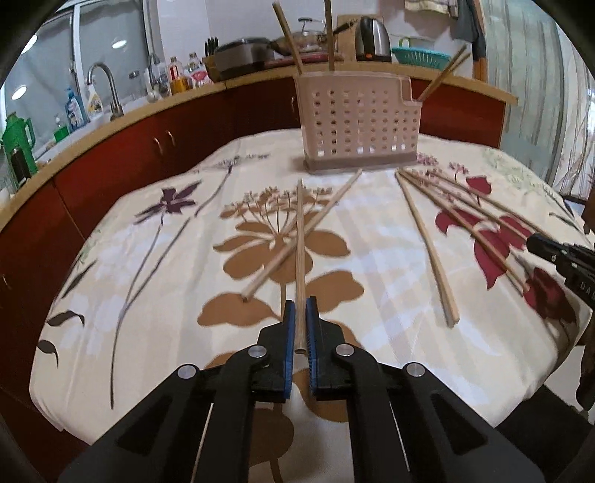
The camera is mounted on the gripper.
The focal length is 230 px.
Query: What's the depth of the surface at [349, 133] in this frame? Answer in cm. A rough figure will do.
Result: Its depth is about 27 cm.
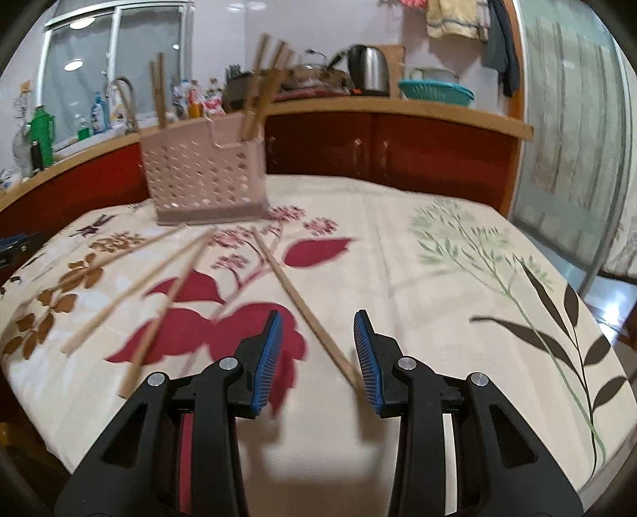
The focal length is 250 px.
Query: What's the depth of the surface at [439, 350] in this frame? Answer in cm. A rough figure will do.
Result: Its depth is about 14 cm.
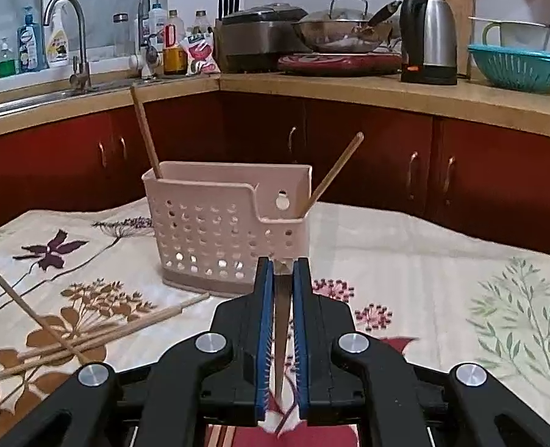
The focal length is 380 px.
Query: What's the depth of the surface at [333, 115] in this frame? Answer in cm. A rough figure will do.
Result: Its depth is about 84 cm.
